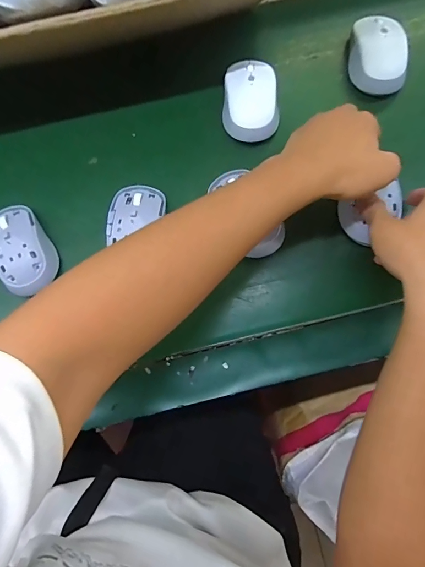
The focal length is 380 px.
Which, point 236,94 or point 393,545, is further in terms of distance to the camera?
point 236,94

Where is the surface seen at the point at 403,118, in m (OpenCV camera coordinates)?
(0.227, -0.196, 0.460)

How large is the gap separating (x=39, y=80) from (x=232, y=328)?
0.457 meters

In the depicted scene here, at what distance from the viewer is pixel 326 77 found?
47.2cm

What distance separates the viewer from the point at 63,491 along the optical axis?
17.90 inches

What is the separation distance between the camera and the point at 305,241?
1.396 ft

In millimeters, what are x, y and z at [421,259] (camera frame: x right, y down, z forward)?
(164, -19, 301)

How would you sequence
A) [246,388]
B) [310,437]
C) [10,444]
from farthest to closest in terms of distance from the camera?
[310,437]
[246,388]
[10,444]

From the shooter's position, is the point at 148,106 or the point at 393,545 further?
the point at 148,106

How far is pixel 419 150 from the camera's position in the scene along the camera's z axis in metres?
0.453

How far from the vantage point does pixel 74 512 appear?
1.458 ft

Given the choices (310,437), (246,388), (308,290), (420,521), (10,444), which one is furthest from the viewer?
(310,437)

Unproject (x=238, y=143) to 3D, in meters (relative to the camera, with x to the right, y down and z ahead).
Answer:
(0.029, -0.161, 0.447)

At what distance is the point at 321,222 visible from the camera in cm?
42.2

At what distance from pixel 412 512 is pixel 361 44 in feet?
1.519

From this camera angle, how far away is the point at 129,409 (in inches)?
15.50

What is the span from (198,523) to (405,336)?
323mm

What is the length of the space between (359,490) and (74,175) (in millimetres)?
435

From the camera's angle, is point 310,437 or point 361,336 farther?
point 310,437

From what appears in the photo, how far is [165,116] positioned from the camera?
0.458 meters

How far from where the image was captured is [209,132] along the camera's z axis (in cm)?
45.1

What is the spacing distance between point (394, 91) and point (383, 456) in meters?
0.392

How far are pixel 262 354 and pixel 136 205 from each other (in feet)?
0.678
